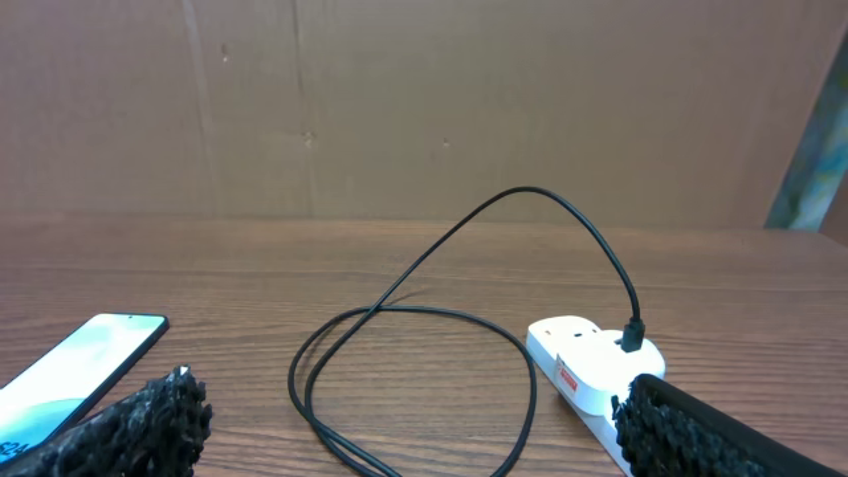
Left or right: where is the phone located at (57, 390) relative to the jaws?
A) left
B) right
A
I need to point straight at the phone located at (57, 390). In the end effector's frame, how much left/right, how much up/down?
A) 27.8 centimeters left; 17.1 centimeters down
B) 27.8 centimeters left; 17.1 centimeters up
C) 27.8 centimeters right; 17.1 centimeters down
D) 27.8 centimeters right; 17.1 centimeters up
A
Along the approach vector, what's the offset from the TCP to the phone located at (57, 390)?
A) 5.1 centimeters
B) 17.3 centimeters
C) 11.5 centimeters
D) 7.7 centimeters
B
